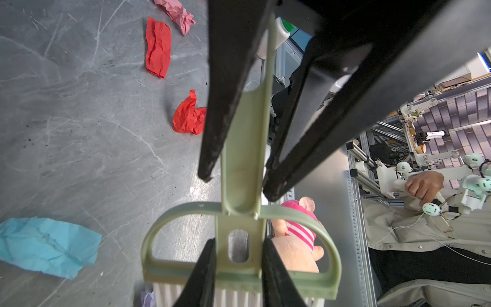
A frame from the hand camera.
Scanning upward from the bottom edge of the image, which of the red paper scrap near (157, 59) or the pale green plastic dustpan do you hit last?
The red paper scrap.
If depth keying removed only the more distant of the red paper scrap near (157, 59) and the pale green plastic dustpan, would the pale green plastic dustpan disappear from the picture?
No.
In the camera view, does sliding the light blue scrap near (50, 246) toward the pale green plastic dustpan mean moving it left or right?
Right.
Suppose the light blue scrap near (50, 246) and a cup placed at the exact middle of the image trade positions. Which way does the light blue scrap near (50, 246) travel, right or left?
Right.
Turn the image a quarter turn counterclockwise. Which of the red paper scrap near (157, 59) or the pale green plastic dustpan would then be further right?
The pale green plastic dustpan.
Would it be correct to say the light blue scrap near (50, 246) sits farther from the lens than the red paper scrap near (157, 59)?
No.
